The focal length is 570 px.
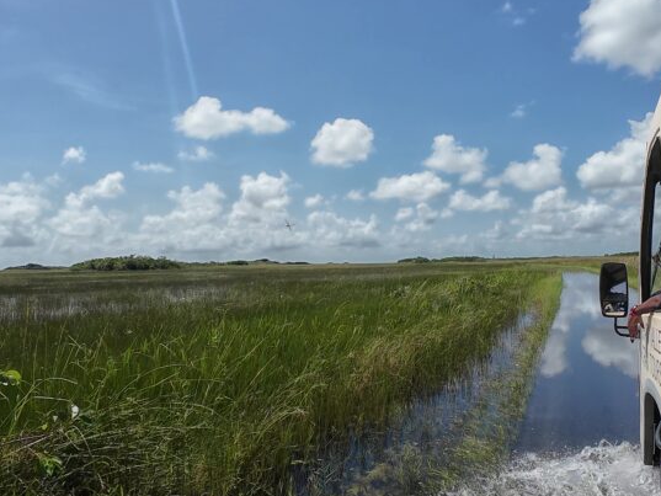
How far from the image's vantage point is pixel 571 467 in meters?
4.92

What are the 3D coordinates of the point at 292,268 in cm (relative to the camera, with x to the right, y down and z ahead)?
(-404, 238, 6519)

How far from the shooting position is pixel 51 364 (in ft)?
19.0

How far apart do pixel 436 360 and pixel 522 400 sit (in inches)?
63.2

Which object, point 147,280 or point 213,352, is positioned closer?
point 213,352

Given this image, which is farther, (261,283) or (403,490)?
(261,283)

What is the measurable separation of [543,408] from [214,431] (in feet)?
14.1

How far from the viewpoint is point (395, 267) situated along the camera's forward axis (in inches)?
2484

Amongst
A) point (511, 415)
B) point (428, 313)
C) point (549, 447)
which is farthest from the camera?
point (428, 313)

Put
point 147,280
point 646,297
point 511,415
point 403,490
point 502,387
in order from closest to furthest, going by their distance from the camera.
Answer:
point 646,297
point 403,490
point 511,415
point 502,387
point 147,280

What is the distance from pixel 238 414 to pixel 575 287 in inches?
1118

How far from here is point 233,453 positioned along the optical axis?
4.34 meters

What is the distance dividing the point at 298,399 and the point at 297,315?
4.57 meters

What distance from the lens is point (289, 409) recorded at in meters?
5.20

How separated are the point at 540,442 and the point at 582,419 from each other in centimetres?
116

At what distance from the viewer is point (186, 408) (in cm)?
476

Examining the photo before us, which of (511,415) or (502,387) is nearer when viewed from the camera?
(511,415)

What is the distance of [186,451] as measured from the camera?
4317 mm

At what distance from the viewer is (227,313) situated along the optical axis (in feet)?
34.2

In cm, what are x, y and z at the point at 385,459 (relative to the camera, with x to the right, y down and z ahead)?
(53, 197, 529)

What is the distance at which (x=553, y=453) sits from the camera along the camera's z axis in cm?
533

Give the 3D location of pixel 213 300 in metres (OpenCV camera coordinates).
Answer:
(-2.75, 1.28, 14.10)

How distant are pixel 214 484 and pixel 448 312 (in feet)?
29.8
